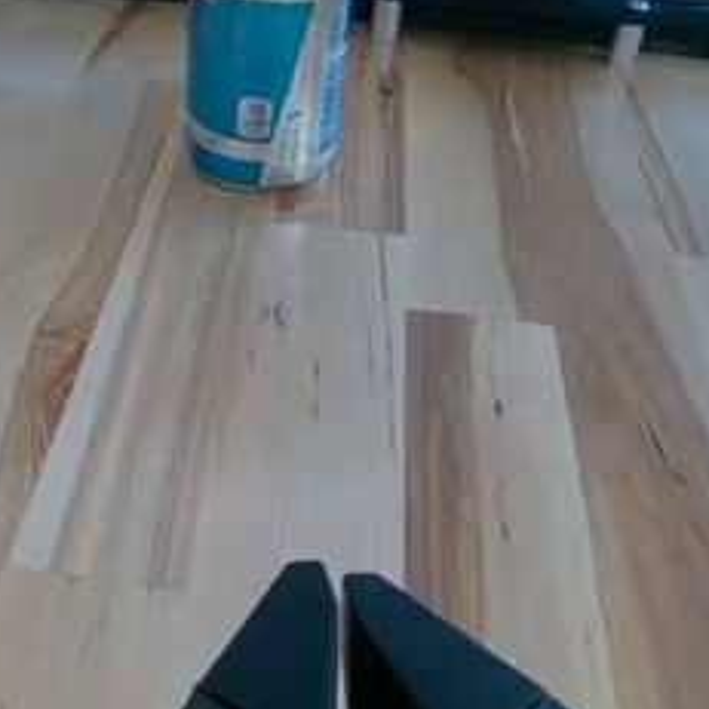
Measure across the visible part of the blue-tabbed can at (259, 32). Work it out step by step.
True span ≈ 5.0 cm
Edge pixels: (189, 29), (349, 38)
Apparent span = √((349 − 189)² + (38 − 29)²) = 160 px
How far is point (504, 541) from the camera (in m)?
0.23
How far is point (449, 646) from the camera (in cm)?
8.3
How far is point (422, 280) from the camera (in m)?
0.31
